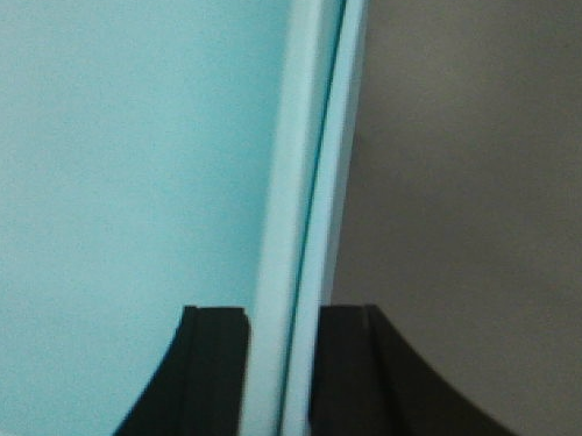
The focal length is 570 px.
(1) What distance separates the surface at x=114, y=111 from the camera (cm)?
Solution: Roughly 21 cm from the viewpoint.
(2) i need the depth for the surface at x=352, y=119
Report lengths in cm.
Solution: It's about 14 cm away.
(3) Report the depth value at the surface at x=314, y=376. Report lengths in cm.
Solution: The camera is 10 cm from the surface at x=314, y=376.
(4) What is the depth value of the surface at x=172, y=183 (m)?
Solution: 0.22 m.
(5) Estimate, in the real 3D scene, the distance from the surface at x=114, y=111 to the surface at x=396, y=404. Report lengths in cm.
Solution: About 17 cm, straight-line.
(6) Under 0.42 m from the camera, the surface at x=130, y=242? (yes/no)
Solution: yes
